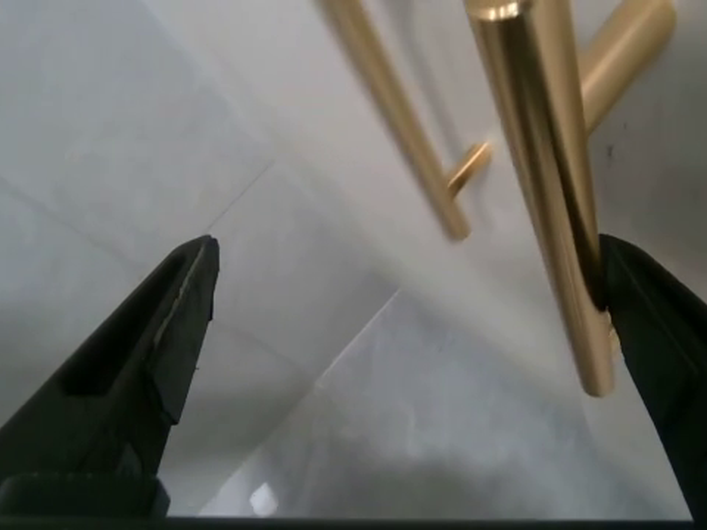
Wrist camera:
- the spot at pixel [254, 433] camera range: 1013 millimeters.
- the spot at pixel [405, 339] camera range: 947 millimeters.
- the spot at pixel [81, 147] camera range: 601 millimeters.
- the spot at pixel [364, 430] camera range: 937 millimeters.
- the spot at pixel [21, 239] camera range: 604 millimeters.
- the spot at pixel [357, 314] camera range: 998 millimeters.
